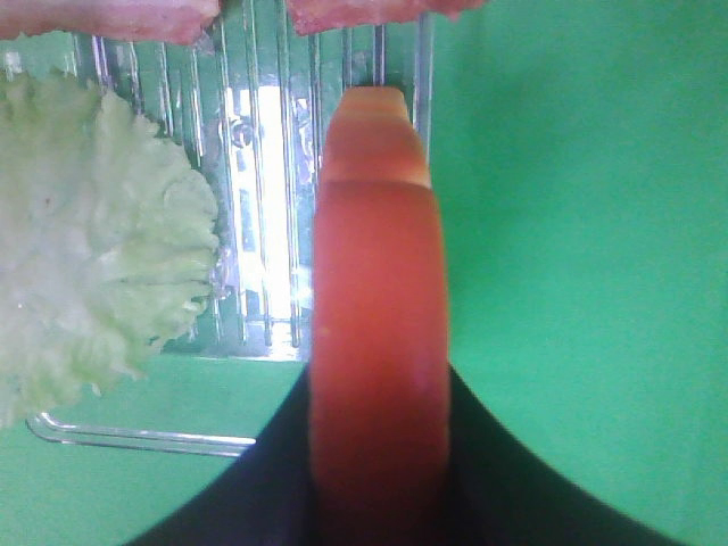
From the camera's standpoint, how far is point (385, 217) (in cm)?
7.8

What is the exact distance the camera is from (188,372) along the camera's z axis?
245 millimetres

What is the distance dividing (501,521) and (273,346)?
17.7 centimetres

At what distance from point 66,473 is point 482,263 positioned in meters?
0.22

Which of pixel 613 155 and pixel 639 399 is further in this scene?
pixel 639 399

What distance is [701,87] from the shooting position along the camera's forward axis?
0.19 metres

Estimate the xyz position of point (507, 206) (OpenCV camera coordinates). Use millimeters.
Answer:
(52, -17, 207)

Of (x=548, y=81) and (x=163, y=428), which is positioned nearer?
(x=548, y=81)

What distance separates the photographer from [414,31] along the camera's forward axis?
0.19 meters

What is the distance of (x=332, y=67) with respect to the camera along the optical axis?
19.5 cm

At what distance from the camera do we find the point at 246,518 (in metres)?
0.06

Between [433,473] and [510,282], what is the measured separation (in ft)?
0.49

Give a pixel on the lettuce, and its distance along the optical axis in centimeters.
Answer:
(91, 228), 20.0 centimeters

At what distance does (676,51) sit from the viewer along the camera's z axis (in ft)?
0.60

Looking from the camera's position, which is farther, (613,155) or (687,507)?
(687,507)

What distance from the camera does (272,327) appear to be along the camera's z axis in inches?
9.05

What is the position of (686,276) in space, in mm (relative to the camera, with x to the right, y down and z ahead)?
(117, 9, 208)

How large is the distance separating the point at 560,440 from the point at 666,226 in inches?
3.81
